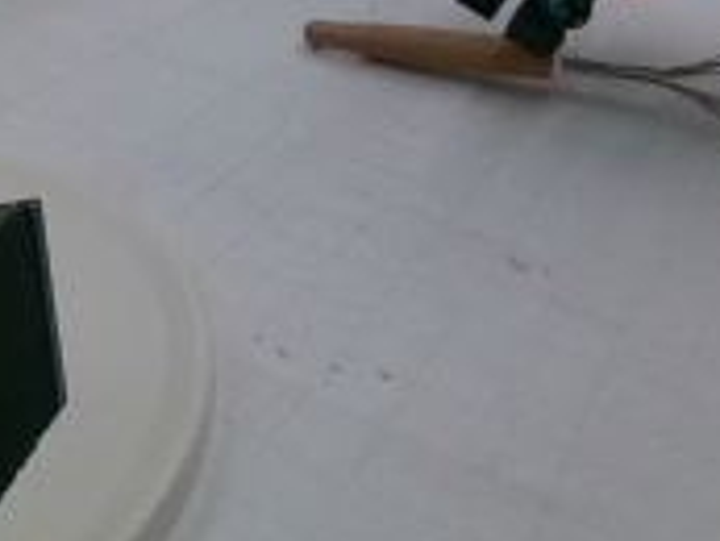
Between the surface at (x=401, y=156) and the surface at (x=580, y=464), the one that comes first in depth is the surface at (x=580, y=464).
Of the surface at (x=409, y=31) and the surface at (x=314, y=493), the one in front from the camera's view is the surface at (x=314, y=493).
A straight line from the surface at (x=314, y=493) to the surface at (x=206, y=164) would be 16.2 cm long.
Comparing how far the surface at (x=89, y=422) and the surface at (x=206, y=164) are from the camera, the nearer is the surface at (x=89, y=422).
